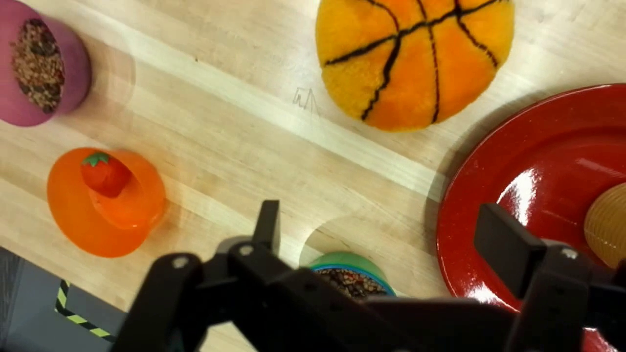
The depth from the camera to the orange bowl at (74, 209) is 401 millimeters.
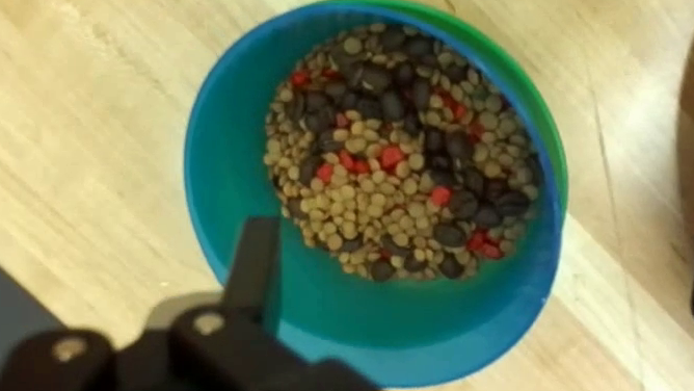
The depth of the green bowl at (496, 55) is 238 millimeters.
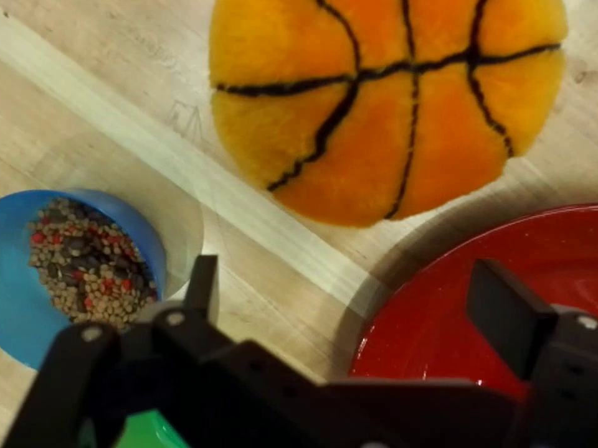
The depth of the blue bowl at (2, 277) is 276 millimeters.
